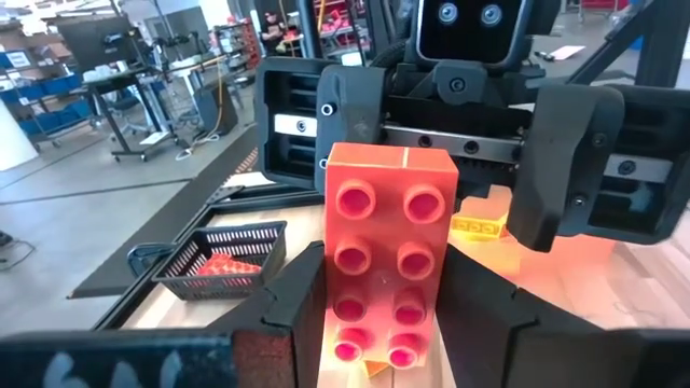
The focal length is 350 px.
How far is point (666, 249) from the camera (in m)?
0.38
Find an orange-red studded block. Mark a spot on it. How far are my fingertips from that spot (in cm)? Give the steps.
Where the fingertips would meet: at (380, 258), depth ~ 11.0 cm
Orange-red studded block: at (388, 237), depth ~ 8.7 cm
Ahead = object depth - fingertip depth = 8.7 - 11.0 = -2.3 cm
Right of the fingertips ~ 0.0 cm
Down from the fingertips ~ -0.9 cm
Total distance = sqrt(ahead**2 + right**2 + down**2) = sqrt((-2.3)**2 + 0.0**2 + (-0.9)**2) = 2.5 cm
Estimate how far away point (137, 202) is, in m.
2.98
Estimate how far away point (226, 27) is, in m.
4.71
